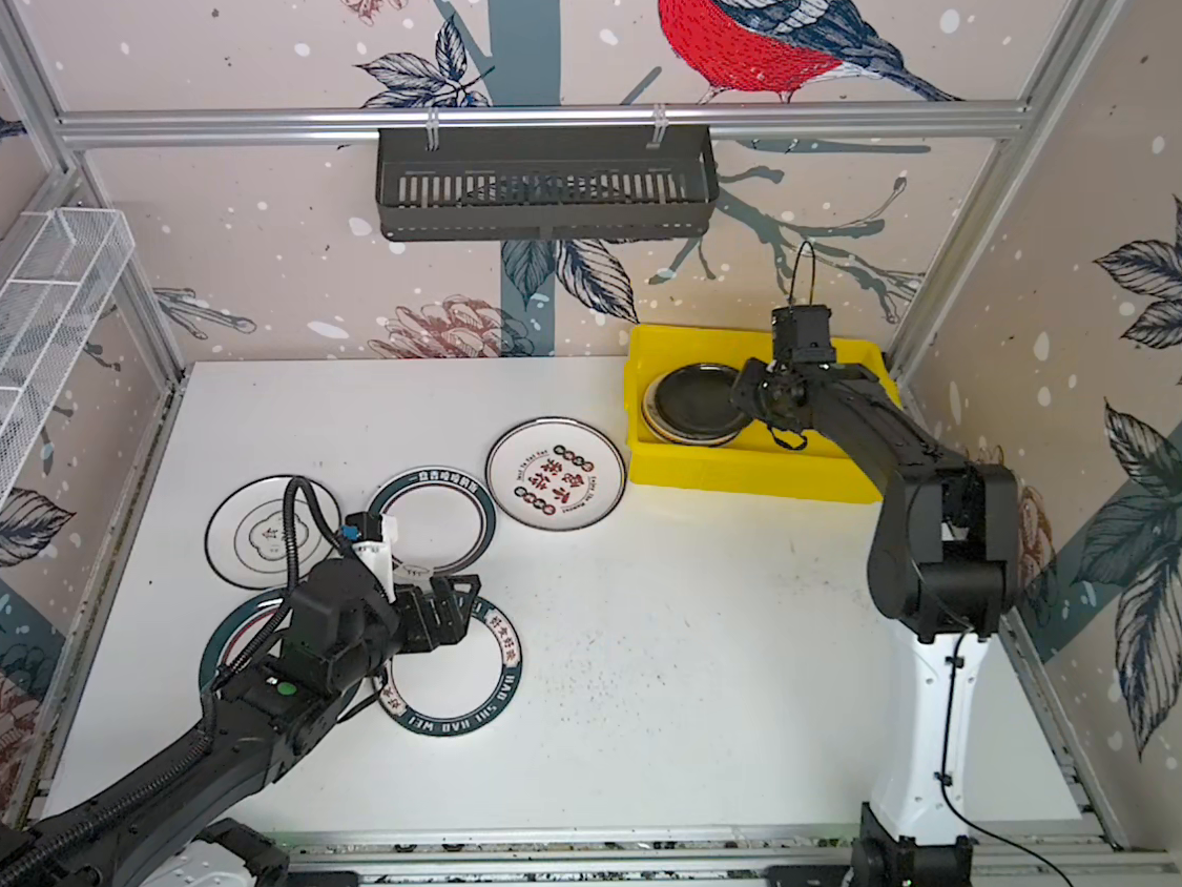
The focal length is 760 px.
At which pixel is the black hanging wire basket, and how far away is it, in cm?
(552, 182), 109.3 cm
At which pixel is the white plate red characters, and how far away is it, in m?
(551, 473), 1.104 m
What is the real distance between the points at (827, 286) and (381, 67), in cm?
73.5
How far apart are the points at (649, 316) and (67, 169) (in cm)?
86.0
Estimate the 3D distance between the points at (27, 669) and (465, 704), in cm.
52.9
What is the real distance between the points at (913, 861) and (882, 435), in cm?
36.2
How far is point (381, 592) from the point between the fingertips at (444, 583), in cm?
9.3
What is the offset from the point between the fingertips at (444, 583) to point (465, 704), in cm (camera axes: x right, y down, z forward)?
2.2, 14.5, 2.9
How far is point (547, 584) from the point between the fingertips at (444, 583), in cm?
19.0
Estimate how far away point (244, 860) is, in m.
0.643
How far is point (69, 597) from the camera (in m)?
1.019
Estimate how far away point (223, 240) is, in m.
1.111
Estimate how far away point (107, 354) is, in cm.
112.6
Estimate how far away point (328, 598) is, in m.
0.638
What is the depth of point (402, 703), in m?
0.875
